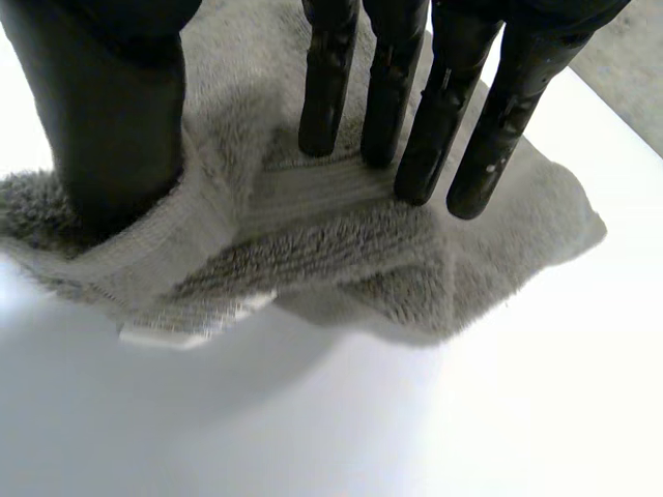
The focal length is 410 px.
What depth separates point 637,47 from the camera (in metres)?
0.527

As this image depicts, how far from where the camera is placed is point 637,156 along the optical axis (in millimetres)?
497

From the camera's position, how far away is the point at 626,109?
558 mm

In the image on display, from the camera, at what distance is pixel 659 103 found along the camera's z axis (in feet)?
1.749

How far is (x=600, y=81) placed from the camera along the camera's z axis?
56.4cm
